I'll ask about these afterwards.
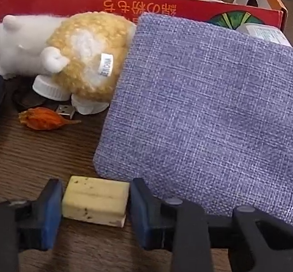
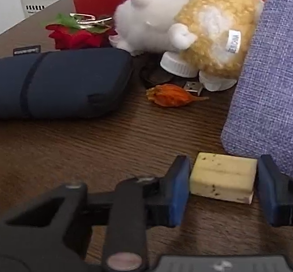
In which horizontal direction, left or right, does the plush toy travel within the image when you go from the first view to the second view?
Right
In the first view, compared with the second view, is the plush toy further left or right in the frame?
Left
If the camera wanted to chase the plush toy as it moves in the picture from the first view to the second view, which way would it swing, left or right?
Right
